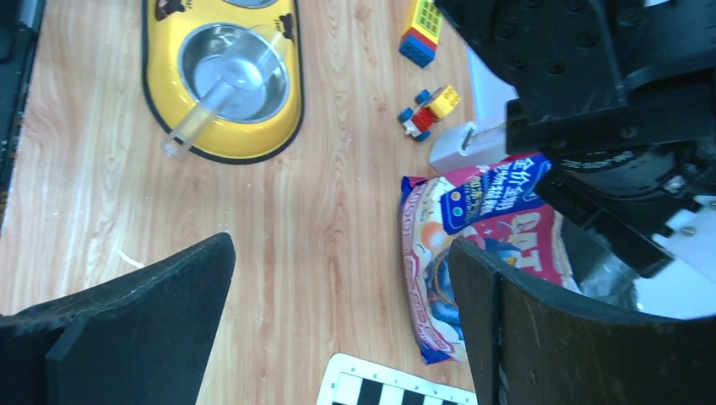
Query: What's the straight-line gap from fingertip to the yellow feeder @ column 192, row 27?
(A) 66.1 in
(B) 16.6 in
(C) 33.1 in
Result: B
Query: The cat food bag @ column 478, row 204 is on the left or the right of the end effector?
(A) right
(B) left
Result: A
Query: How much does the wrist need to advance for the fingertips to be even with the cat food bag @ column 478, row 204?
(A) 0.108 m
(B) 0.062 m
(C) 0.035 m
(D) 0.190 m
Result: D
